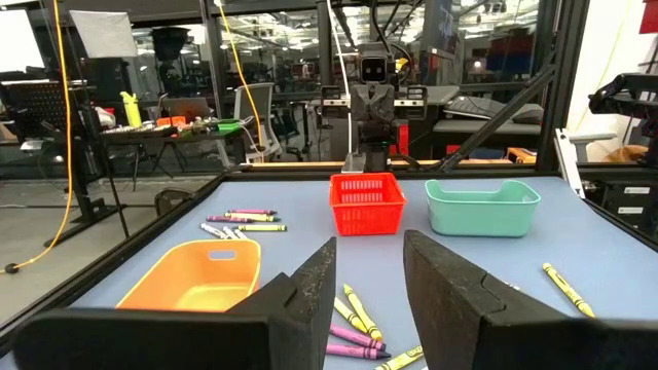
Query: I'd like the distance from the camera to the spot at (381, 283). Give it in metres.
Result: 0.393m
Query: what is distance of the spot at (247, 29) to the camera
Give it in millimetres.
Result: 3428mm
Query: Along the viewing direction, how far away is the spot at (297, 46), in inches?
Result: 137.0in
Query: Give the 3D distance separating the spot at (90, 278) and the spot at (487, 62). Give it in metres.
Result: 3.839m
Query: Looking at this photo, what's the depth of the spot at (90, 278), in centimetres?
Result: 41.7cm
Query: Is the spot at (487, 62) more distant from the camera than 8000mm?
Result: No
